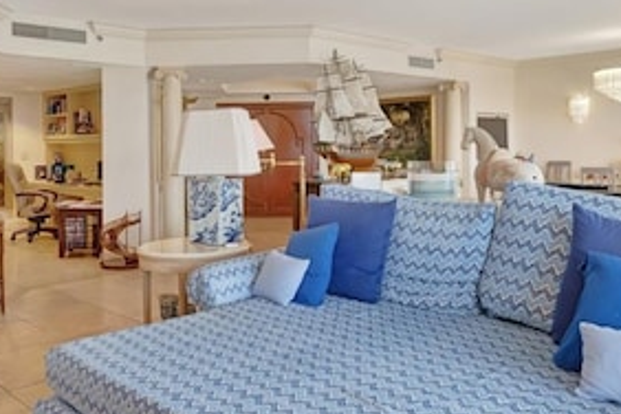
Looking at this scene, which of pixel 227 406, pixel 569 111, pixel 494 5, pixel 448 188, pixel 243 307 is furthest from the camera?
pixel 569 111

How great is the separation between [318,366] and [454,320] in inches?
31.9

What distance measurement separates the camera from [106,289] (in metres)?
5.24

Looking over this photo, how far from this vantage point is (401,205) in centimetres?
301

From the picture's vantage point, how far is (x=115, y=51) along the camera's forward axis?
563 centimetres

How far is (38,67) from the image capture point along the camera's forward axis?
5597mm

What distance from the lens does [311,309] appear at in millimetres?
2768

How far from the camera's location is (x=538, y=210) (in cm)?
263

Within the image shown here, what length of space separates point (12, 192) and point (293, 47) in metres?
6.10

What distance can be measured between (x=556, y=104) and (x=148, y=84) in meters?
6.21

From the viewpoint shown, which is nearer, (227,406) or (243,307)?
(227,406)

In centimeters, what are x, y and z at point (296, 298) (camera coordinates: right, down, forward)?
(-9, 41, 284)

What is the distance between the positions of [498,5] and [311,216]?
3392 millimetres

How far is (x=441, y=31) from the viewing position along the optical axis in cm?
667

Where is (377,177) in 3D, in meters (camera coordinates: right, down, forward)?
(0.51, -0.27, 5.08)

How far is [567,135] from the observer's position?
9.32 meters

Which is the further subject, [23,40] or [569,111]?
[569,111]

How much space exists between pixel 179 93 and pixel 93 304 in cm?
240

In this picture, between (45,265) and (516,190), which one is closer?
(516,190)

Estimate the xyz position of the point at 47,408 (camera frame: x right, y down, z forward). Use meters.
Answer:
(-0.98, 0.74, 2.16)

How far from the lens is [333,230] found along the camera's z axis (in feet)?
9.62

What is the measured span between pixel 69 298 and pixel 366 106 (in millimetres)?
2941

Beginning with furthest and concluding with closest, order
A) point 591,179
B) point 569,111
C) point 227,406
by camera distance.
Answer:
point 569,111
point 591,179
point 227,406
